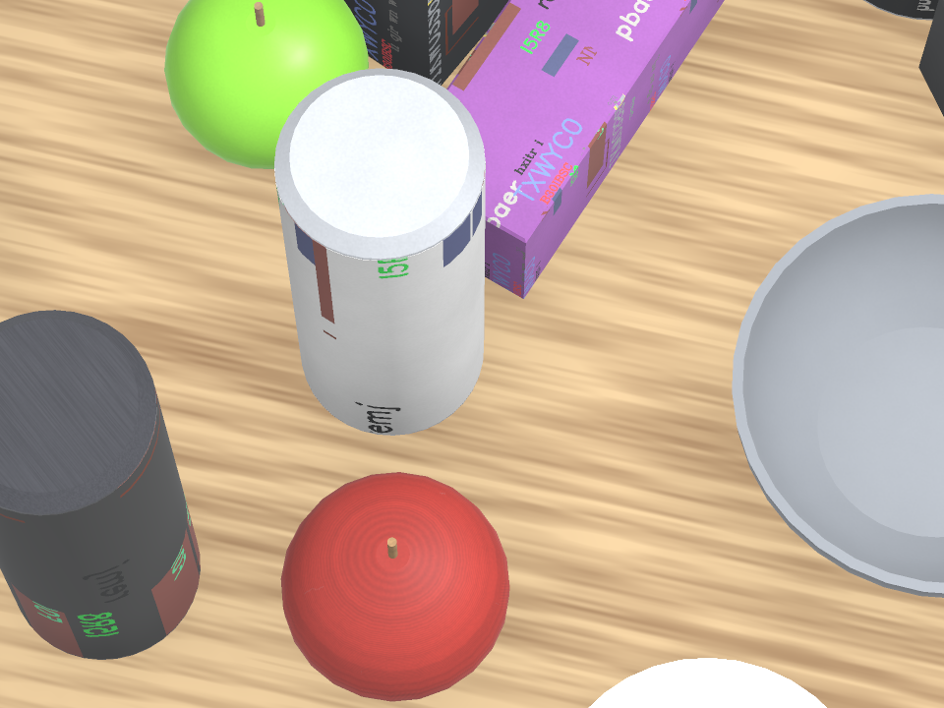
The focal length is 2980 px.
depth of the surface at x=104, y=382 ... 72.2cm.
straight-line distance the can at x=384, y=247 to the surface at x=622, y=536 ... 15.0cm.
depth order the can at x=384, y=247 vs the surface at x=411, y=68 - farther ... The surface at x=411, y=68.
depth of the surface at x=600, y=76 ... 85.6cm.
